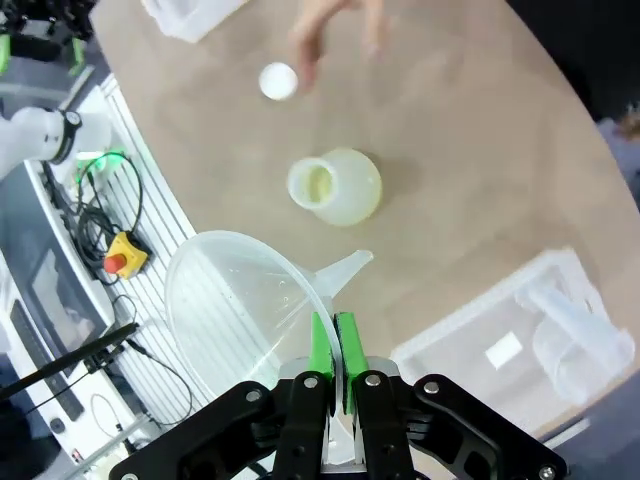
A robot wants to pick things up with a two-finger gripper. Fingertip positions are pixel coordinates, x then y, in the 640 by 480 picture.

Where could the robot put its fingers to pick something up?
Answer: [[320, 222], [326, 148]]

